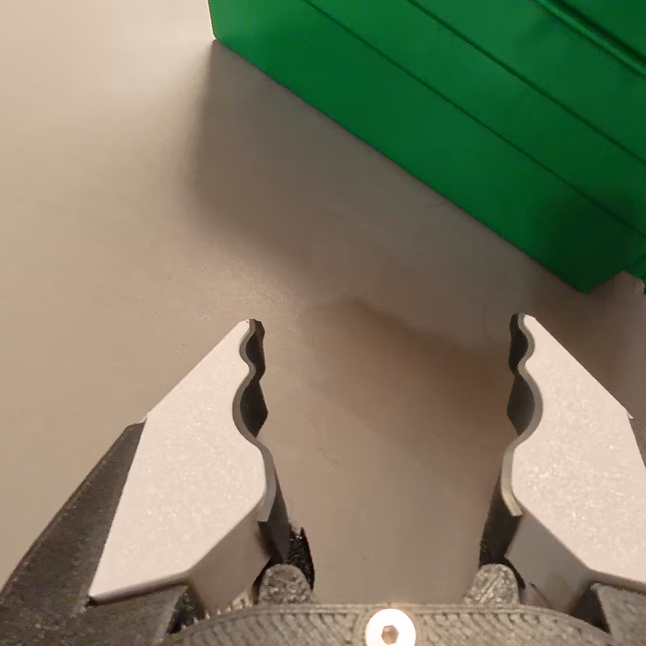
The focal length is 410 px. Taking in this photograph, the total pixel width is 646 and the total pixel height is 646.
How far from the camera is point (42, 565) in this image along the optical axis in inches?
2.63

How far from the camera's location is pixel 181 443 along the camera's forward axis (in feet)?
0.28

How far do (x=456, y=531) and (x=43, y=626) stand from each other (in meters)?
0.13

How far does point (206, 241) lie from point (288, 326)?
0.176 ft

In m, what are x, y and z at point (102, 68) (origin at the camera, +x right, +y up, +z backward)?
(-0.105, 0.124, -0.240)

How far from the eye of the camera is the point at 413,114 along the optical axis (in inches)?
8.48

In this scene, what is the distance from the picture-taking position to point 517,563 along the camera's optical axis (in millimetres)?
63

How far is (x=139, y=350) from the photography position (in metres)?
0.17

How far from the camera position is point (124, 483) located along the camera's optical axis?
0.260ft

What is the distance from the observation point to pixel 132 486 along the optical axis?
78mm

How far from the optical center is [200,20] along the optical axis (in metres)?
0.28

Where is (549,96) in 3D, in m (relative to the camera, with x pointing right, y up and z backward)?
(0.096, 0.093, -0.167)

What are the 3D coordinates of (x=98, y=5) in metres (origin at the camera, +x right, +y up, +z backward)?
(-0.116, 0.168, -0.264)

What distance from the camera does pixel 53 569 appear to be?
0.07 m
